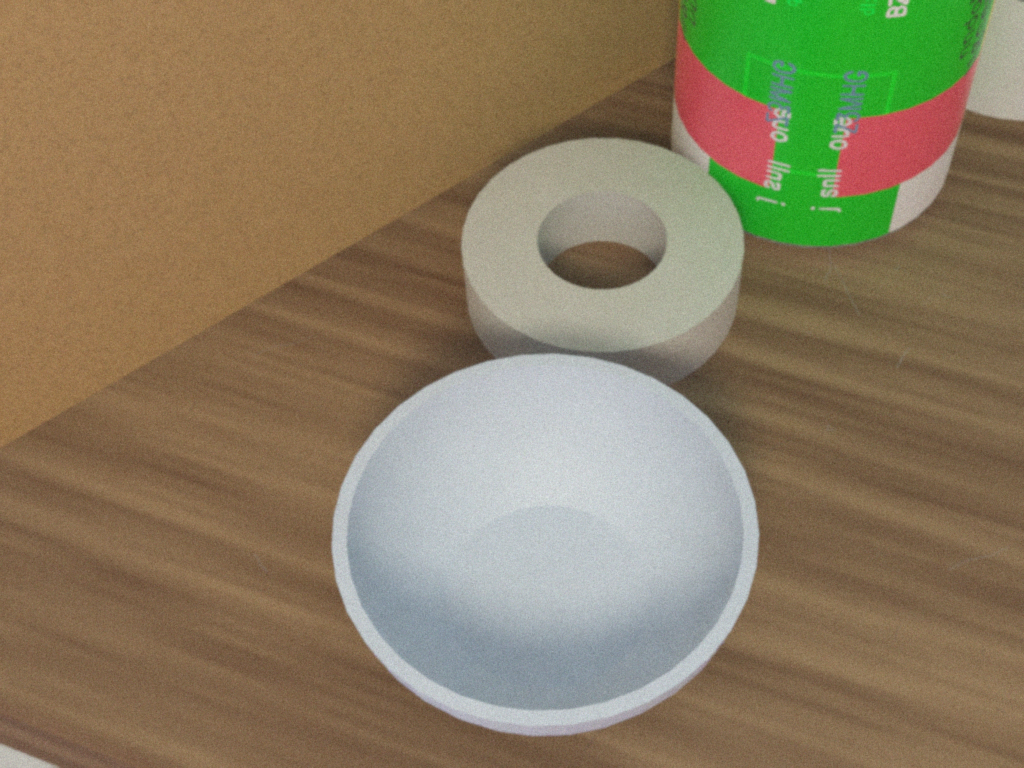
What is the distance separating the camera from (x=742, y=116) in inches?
14.02

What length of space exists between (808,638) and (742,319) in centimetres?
8.8

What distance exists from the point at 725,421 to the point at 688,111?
80 mm

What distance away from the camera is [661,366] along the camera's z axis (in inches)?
14.03

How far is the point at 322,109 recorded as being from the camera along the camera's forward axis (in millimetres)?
355

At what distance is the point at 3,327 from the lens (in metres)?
0.337

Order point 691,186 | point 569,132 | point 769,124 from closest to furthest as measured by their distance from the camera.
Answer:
point 769,124 < point 691,186 < point 569,132

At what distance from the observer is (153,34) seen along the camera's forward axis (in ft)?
1.016

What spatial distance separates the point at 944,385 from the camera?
36.1 cm

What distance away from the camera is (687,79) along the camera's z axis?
37.0cm

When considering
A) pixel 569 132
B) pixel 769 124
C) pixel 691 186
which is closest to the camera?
pixel 769 124

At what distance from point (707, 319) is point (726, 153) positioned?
0.045 meters

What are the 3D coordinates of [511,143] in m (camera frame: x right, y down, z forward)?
(0.000, -0.066, 0.410)

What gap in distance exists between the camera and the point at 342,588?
0.298 m

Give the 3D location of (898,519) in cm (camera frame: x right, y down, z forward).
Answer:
(8.8, 3.1, 34.0)

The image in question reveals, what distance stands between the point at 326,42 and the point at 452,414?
0.296 feet

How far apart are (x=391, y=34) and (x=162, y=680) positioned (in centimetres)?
15.7

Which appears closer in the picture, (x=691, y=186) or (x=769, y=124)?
(x=769, y=124)

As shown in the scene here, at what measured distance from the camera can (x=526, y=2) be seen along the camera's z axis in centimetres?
37.6

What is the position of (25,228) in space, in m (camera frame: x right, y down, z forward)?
(-0.105, -0.034, 0.322)

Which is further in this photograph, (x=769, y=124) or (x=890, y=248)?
(x=890, y=248)

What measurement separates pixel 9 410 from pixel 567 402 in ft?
0.439
